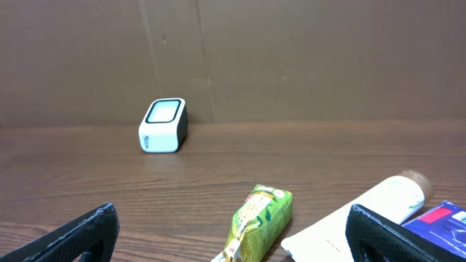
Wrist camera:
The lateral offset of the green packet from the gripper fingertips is 3.3 cm to the right.
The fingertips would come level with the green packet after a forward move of 12.7 cm.
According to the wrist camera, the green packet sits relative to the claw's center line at 12.7 cm down.
